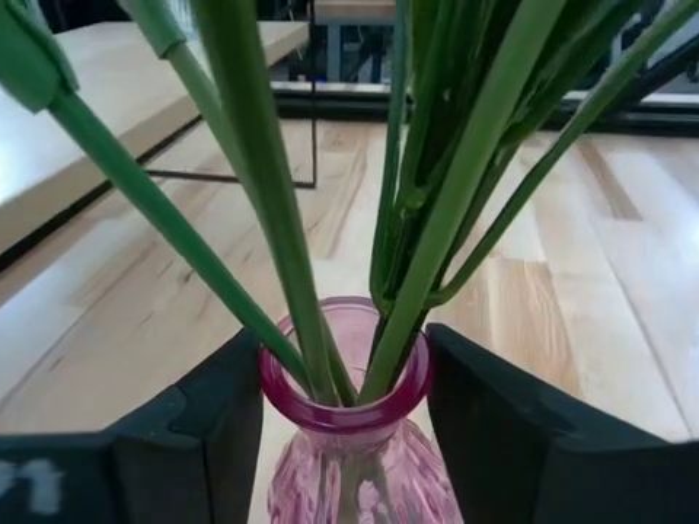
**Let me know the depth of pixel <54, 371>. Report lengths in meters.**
roughly 0.260 m

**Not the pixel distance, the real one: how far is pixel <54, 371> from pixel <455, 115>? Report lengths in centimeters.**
roughly 28.2 cm

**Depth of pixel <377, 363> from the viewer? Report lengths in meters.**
roughly 0.091 m

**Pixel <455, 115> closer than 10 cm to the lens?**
yes

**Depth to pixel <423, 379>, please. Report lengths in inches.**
roughly 3.8 in

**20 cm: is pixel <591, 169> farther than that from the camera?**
yes

